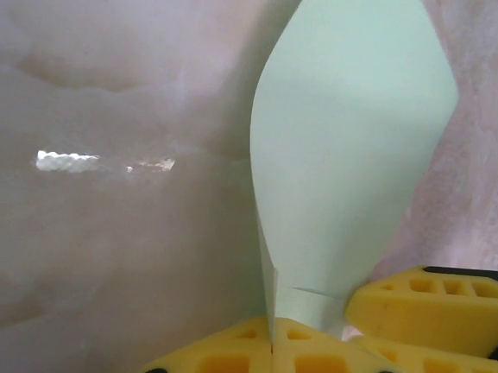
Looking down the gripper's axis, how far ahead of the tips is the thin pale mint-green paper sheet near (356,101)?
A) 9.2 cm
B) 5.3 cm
B) 5.3 cm
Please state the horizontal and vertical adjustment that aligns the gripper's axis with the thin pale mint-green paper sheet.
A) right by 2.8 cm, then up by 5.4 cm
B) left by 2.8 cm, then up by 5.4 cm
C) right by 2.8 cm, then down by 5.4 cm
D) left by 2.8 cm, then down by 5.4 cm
A) right by 2.8 cm, then up by 5.4 cm
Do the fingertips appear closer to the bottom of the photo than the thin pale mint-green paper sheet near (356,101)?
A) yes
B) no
A) yes
